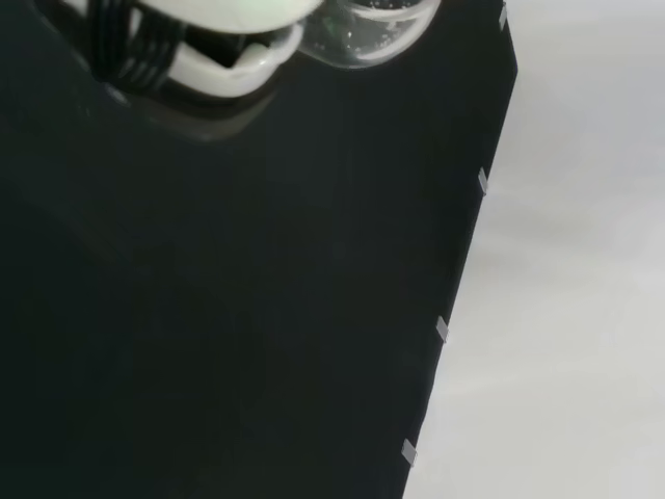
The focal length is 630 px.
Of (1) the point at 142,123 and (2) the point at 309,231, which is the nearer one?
(1) the point at 142,123

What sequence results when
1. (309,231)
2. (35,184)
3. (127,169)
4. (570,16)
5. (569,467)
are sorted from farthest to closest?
1. (570,16)
2. (569,467)
3. (309,231)
4. (127,169)
5. (35,184)

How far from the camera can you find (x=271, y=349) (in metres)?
0.513

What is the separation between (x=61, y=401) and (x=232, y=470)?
171 mm

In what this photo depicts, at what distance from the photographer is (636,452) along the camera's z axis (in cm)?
69.8

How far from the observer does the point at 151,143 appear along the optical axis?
0.390m

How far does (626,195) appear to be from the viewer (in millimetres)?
853

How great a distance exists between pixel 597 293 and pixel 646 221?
0.116 metres

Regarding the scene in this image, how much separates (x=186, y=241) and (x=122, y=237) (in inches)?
2.12

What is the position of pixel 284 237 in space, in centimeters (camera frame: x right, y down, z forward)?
(-4.2, -1.1, 51.8)

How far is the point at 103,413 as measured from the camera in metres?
0.370

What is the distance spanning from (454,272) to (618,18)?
0.501m

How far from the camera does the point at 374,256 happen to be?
2.184 feet

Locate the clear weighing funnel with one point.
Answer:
[379,26]

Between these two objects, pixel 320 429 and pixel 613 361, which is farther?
pixel 613 361

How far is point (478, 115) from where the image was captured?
0.931 meters

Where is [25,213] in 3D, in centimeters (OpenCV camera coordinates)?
(-15.5, -1.8, 32.1)

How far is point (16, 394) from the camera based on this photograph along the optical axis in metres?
0.322
